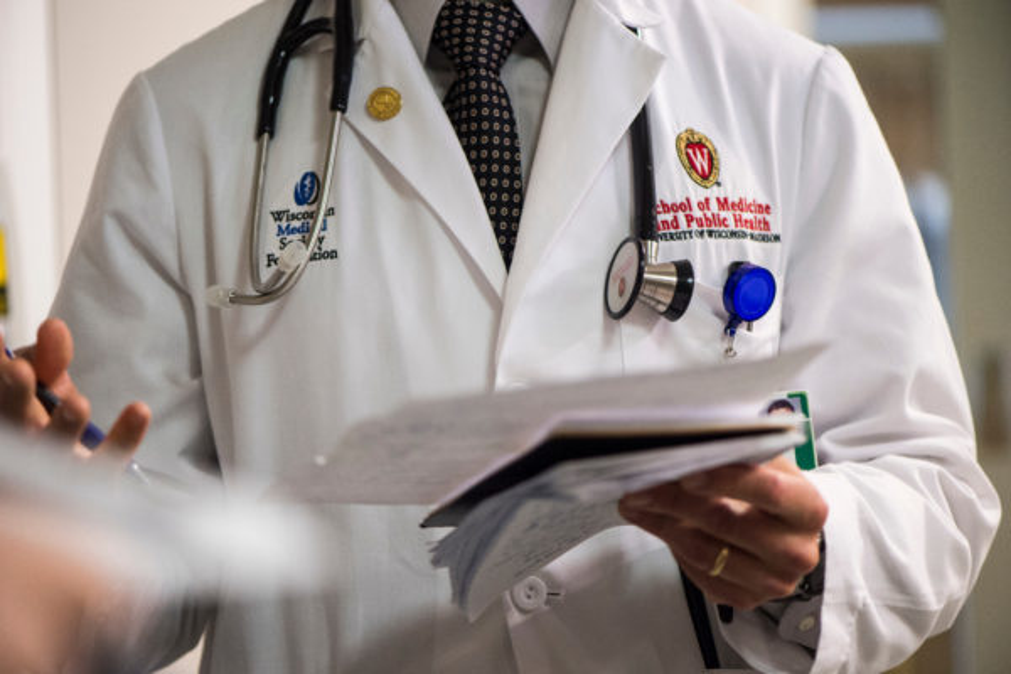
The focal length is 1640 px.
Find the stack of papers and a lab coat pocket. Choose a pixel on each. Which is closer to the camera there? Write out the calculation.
Stack of papers: pixel (551, 459), depth ≈ 78.9 cm
Lab coat pocket: pixel (695, 336), depth ≈ 112.4 cm
Compare the depths: 78.9 < 112.4
Closer to the camera: stack of papers
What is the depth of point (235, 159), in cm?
119.8
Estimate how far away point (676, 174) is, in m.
1.160
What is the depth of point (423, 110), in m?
1.178
